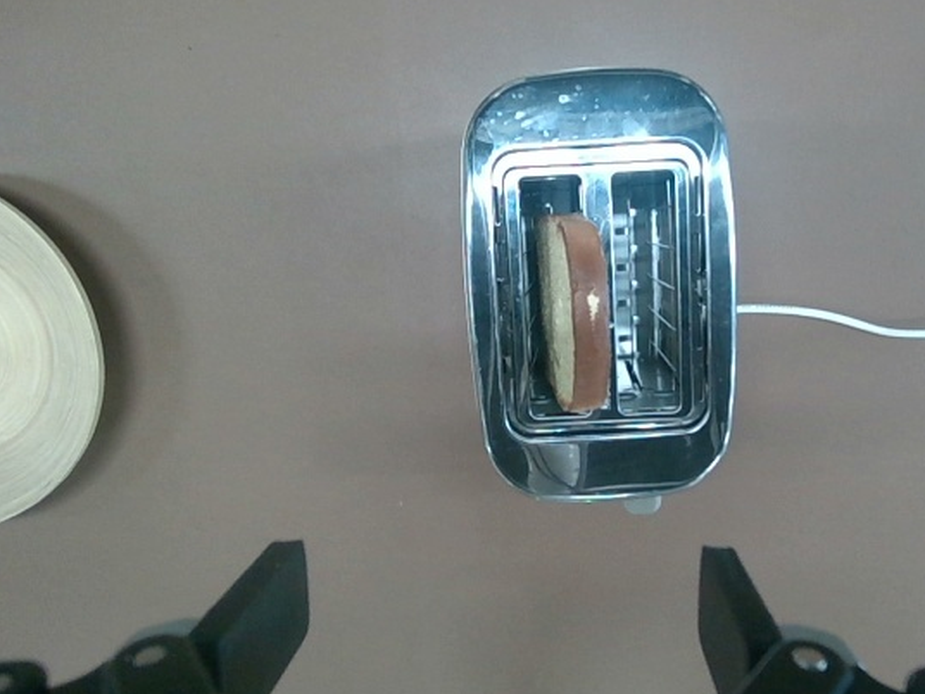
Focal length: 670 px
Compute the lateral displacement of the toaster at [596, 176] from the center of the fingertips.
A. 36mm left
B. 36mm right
B.
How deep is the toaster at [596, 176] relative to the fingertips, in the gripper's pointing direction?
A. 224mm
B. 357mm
A.
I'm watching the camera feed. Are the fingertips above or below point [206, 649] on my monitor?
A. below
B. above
B.
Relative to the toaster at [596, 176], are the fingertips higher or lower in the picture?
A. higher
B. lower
B.
